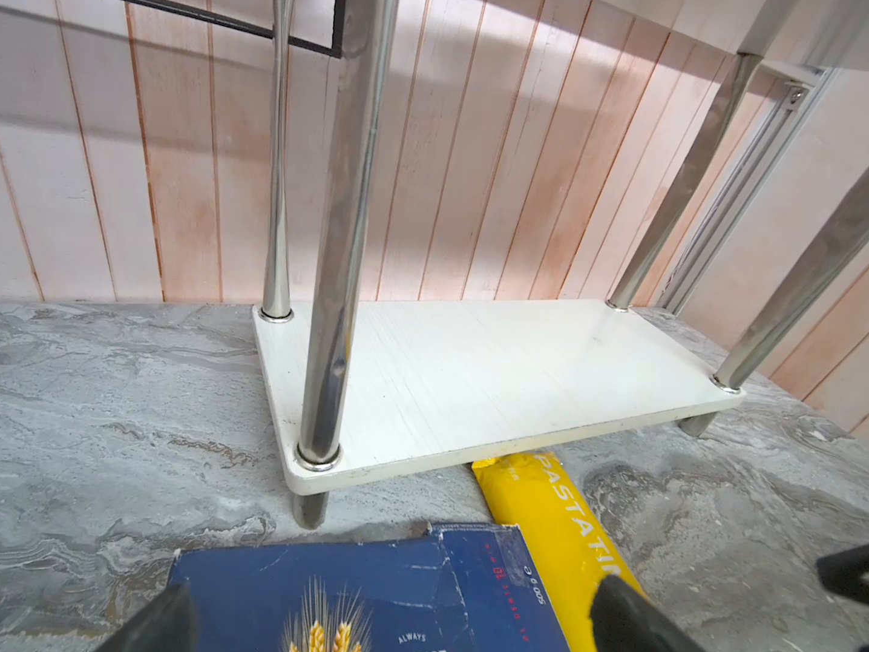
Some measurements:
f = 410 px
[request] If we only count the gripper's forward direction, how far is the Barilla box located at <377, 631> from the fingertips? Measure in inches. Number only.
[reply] 1.9
